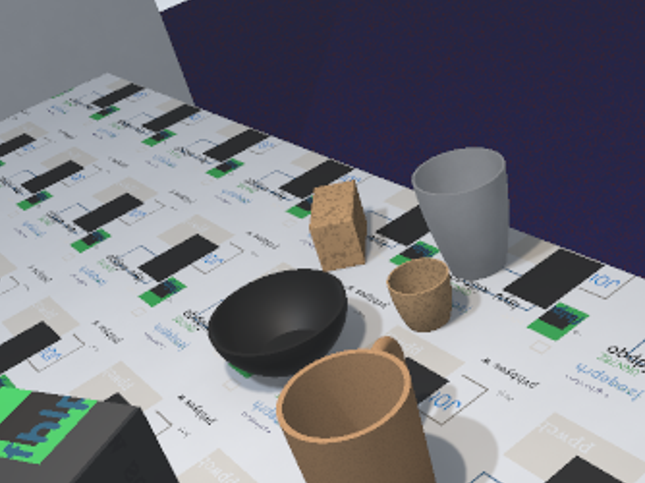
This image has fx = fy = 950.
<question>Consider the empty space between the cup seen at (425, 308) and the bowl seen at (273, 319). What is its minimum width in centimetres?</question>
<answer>3.1cm</answer>
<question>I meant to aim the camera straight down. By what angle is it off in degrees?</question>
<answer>61°</answer>
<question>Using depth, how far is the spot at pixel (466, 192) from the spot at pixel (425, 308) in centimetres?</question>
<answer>9.0cm</answer>
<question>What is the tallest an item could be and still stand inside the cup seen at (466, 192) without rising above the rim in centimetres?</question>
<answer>8.0cm</answer>
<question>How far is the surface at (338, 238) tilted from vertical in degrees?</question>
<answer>0°</answer>
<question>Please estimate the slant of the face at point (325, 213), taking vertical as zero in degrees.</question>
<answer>89°</answer>
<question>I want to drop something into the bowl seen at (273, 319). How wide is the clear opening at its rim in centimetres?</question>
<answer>10.0cm</answer>
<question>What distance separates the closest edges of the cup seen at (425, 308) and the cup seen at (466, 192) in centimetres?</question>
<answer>2.1cm</answer>
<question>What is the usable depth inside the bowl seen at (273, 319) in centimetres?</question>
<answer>4.0cm</answer>
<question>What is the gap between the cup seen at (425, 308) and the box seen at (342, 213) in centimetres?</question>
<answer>8.5cm</answer>
